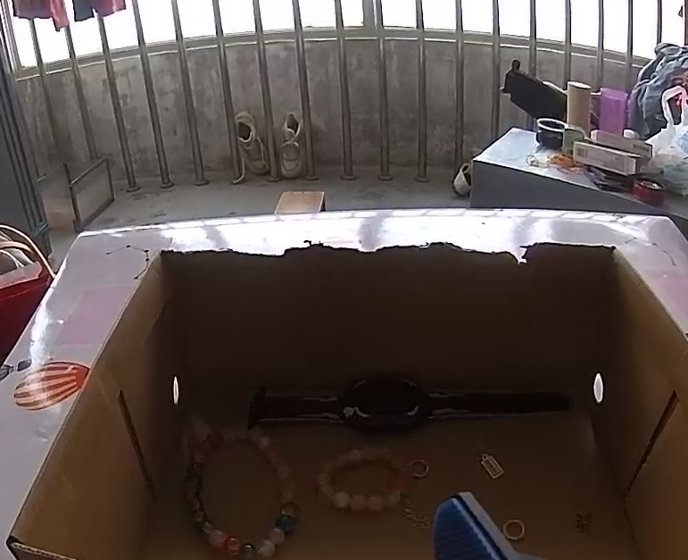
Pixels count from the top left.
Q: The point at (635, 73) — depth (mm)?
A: Roughly 1870 mm from the viewpoint.
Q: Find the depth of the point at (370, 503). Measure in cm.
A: About 29.6 cm from the camera.
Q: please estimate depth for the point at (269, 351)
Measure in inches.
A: About 14.3 in.
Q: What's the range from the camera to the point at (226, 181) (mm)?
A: Around 2160 mm.
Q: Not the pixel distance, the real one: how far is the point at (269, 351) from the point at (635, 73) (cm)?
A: Looks like 215.9 cm.
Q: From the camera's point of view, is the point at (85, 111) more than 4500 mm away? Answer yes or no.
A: No.
